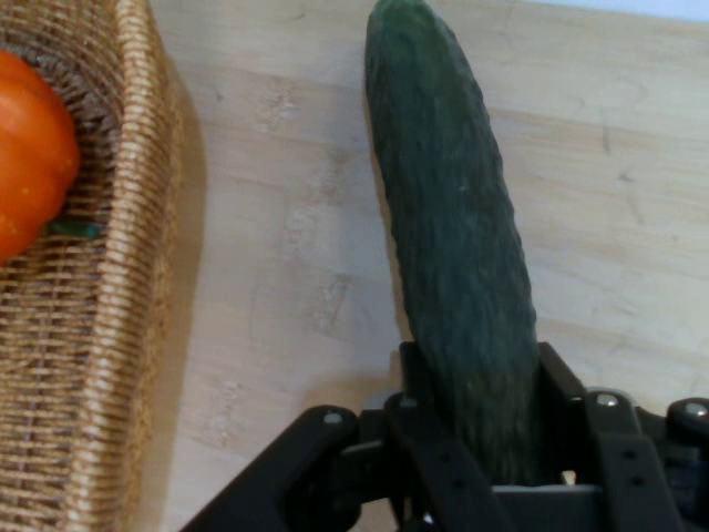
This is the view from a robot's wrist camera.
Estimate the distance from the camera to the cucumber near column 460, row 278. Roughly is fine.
approximately 16 cm
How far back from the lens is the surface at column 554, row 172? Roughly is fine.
approximately 24 cm
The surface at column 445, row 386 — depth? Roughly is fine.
approximately 16 cm
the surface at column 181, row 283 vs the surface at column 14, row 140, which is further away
the surface at column 181, row 283
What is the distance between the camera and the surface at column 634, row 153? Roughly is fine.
approximately 24 cm
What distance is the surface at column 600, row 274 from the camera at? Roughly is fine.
approximately 23 cm
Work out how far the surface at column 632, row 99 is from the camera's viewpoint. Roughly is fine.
approximately 24 cm
